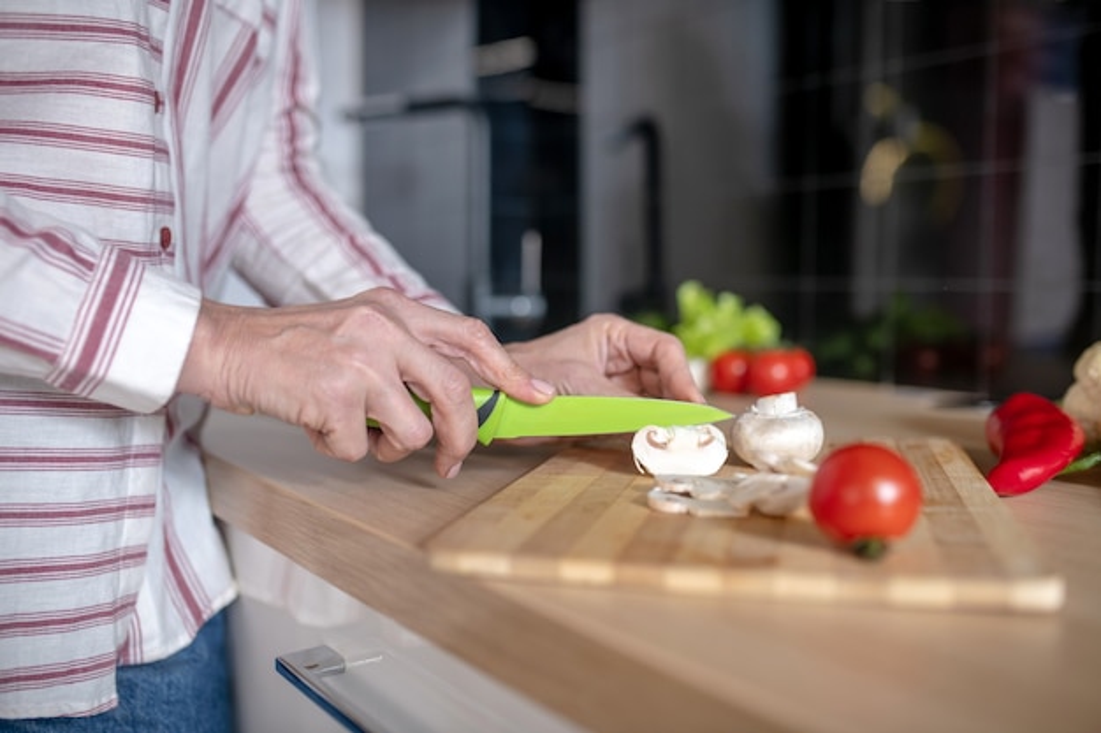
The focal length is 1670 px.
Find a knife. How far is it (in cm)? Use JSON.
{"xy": [576, 415], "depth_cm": 97.4}
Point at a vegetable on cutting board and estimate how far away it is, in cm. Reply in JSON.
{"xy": [866, 498], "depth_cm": 76.0}
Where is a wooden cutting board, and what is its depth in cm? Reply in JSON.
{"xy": [748, 551], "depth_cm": 77.7}
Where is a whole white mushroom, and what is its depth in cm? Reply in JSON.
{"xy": [778, 435], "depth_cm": 93.6}
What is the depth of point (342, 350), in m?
0.85
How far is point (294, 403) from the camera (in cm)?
85.6
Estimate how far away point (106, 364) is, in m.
0.84
